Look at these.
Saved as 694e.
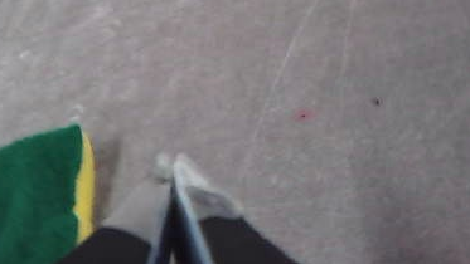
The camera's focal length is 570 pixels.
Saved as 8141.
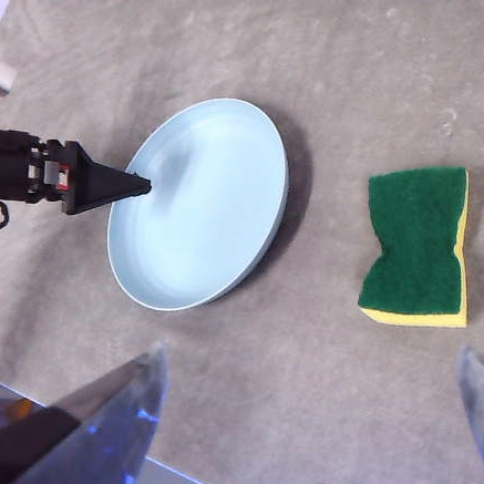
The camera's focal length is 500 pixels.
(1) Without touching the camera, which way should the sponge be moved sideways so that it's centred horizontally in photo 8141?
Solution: left
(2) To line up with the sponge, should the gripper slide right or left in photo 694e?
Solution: left
